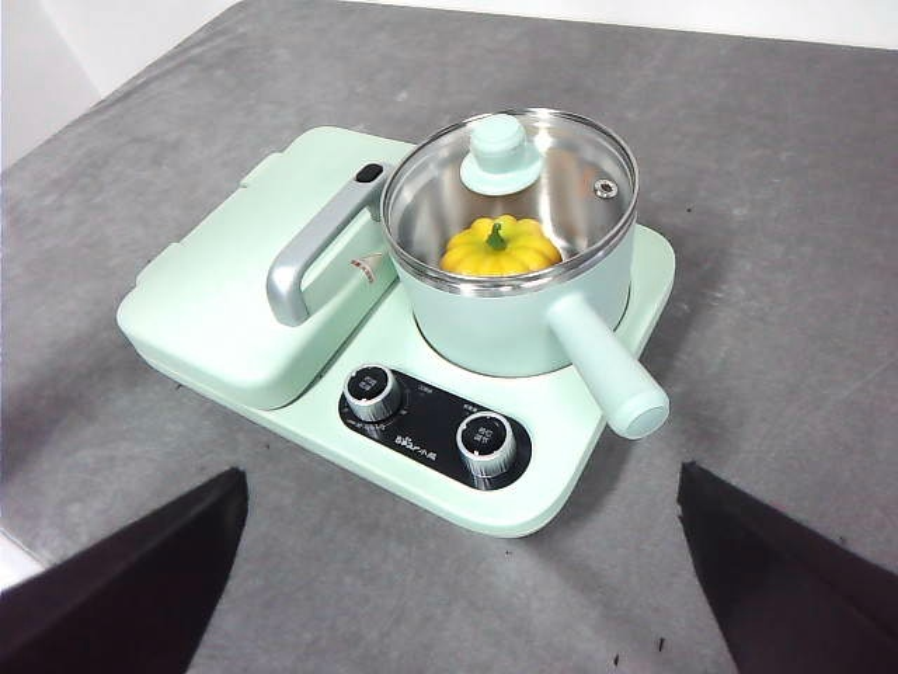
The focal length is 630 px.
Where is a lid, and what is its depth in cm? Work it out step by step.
Position in the image: (550, 167)
Edge pixels: (385, 226), (637, 178)
Size in the image = sqrt((637 - 385)^2 + (226 - 178)^2) = 257 px
Actual size: about 14.6 cm
Depth = focal length * actual size / size in the image = 630 * 14.6 / 257 = 35.8 cm
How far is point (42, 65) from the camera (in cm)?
137.4
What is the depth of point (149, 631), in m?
0.09
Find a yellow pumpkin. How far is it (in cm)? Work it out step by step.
Position in the image: (500, 246)
Edge pixels: (447, 249), (550, 242)
Size in the image = sqrt((550 - 447)^2 + (249 - 242)^2) = 103 px
Actual size: about 6.6 cm
Depth = focal length * actual size / size in the image = 630 * 6.6 / 103 = 40.4 cm
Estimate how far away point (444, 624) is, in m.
0.37
